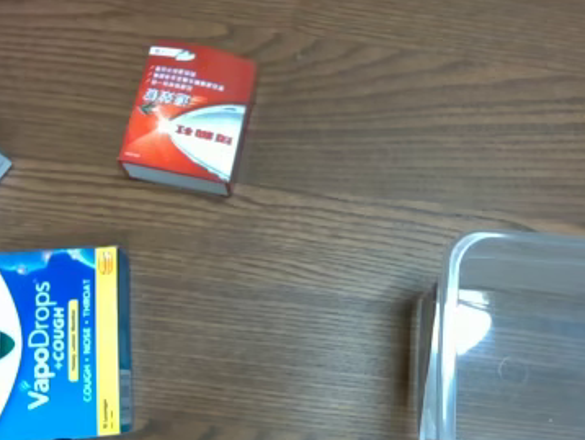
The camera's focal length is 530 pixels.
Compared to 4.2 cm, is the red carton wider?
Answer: Yes
